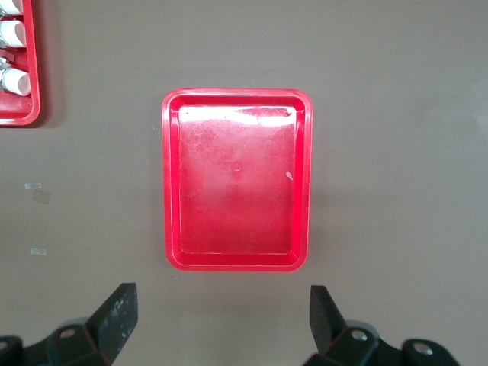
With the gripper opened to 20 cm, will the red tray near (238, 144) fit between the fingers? no
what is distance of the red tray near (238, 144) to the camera 550 mm or so.
